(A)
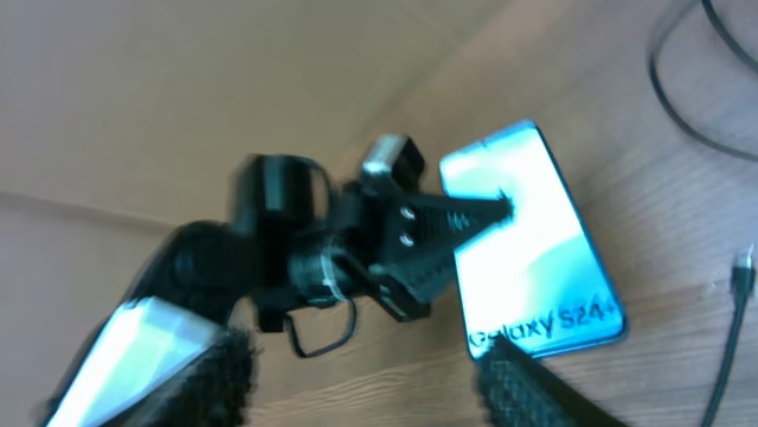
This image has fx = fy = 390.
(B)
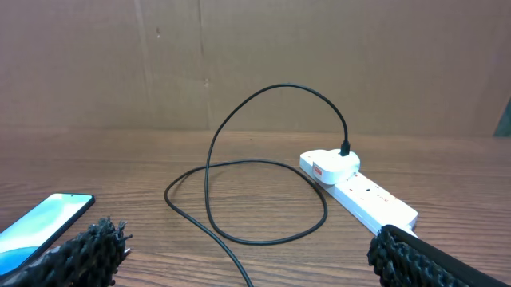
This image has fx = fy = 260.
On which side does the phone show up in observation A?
right

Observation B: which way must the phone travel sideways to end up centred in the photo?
right

